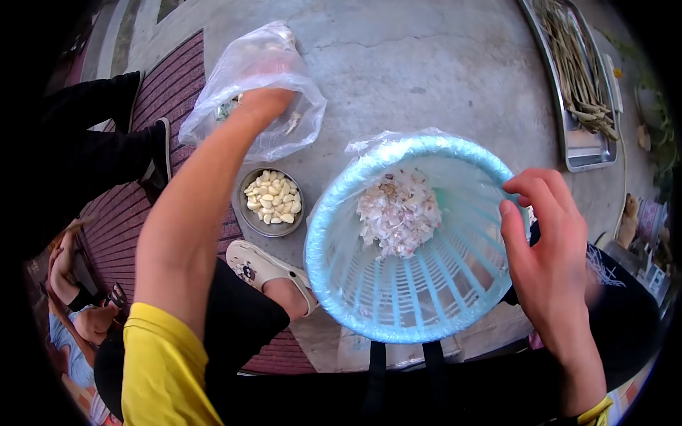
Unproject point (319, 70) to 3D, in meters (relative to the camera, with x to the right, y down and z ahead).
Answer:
(-0.065, -0.278, 0.342)

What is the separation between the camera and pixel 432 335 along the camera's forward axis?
0.809ft

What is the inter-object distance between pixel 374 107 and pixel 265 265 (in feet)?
1.275

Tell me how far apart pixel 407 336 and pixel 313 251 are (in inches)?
6.67

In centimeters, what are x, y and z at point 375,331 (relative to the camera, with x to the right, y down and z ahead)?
(2.7, 14.2, 24.7)

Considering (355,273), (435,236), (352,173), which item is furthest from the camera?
(435,236)

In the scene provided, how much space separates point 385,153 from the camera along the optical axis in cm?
16.9

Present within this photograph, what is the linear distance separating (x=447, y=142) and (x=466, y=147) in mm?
19

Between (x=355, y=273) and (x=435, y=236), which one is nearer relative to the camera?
(x=355, y=273)

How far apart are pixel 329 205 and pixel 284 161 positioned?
27.1 centimetres

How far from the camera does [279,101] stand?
269mm

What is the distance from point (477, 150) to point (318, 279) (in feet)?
0.646

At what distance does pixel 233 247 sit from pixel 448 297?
1.475ft

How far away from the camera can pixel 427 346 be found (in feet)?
1.022

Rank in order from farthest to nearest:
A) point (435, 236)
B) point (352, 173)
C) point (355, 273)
point (435, 236) > point (355, 273) > point (352, 173)

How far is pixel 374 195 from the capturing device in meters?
0.319

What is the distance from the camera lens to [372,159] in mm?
167

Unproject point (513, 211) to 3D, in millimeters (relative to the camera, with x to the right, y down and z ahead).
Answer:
(125, -5, 138)

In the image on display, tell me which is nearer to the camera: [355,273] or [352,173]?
[352,173]

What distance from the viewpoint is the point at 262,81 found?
8.20 inches

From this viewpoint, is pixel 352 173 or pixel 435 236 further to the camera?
pixel 435 236

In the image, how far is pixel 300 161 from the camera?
412 mm

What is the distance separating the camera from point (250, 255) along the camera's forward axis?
43.8cm
